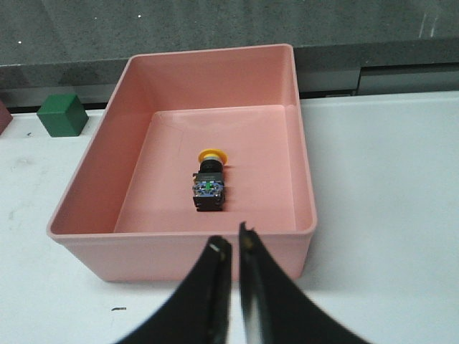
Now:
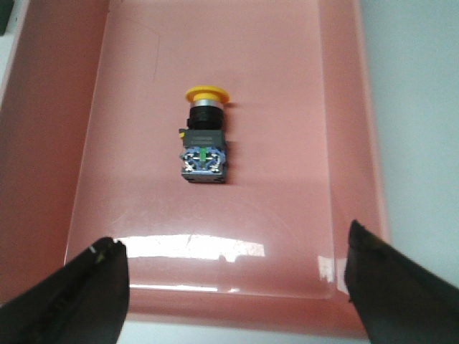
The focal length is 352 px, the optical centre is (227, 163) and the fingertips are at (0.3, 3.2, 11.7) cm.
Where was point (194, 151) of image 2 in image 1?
[202, 184]
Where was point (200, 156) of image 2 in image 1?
[206, 187]
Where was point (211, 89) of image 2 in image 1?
[215, 150]
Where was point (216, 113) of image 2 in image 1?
[218, 164]
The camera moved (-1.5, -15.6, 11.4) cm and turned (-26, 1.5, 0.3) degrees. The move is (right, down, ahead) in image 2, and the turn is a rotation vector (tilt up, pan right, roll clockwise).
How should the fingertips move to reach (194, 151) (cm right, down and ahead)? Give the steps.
In image 1: (202, 184)
Lens distortion: small
With the camera's turn undone = (202, 184) rotated by (26, -1.5, -0.3) degrees = (190, 17)
Parallax in y = 17 - 151 = -134 px
Pixels from centre = 17 - 163 = -146 px
Depth = (focal length · move down - pixels from centre · move ahead) / parallax = (352 · (-15.6) - (-146) · 11.4) / (-134) = (-5491.2 - (-1664.4)) / (-134) = -3826.8 / (-134) = 28.6 cm
Right of the camera = (x - centre x) · depth / focal length = (194 - 227) · 28.6 / 352 = -2.7 cm
Down from the camera = (y - centre y) · depth / focal length = (151 - 163) · 28.6 / 352 = -1.0 cm
Offset = (right, down, depth) - fingertips = (-2.7, -1.0, 28.6) - (0.3, 3.2, 11.7) = (-3.0, -4.2, 16.9) cm
If I closed now, would that point be between the fingertips? no
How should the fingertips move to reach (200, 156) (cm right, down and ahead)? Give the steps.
In image 1: (206, 187)
Lens distortion: small
With the camera's turn undone = (206, 187) rotated by (26, -1.5, -0.3) degrees = (194, 20)
Parallax in y = 20 - 156 = -136 px
Pixels from centre = 20 - 163 = -143 px
Depth = (focal length · move down - pixels from centre · move ahead) / parallax = (352 · (-15.6) - (-143) · 11.4) / (-136) = (-5491.2 - (-1630.2)) / (-136) = -3861 / (-136) = 28.4 cm
Right of the camera = (x - centre x) · depth / focal length = (200 - 227) · 28.4 / 352 = -2.2 cm
Down from the camera = (y - centre y) · depth / focal length = (156 - 163) · 28.4 / 352 = -0.6 cm
Offset = (right, down, depth) - fingertips = (-2.2, -0.6, 28.4) - (0.3, 3.2, 11.7) = (-2.5, -3.8, 16.7) cm
If I closed now, would that point be between the fingertips? no
